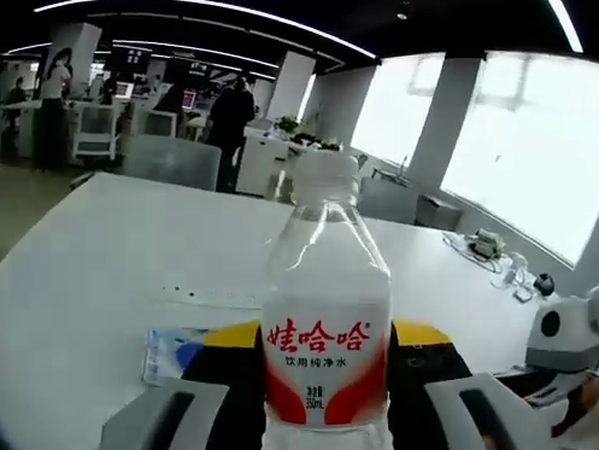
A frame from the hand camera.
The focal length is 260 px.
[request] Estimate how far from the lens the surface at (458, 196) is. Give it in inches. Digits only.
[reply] 90.7
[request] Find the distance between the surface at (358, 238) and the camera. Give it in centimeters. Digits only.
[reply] 9.4
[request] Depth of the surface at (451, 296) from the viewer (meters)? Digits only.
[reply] 0.708
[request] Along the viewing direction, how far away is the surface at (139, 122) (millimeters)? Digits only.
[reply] 1986
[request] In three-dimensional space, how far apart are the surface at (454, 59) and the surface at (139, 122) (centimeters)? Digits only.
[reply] 368.3
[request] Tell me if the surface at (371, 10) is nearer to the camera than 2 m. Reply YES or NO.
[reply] NO
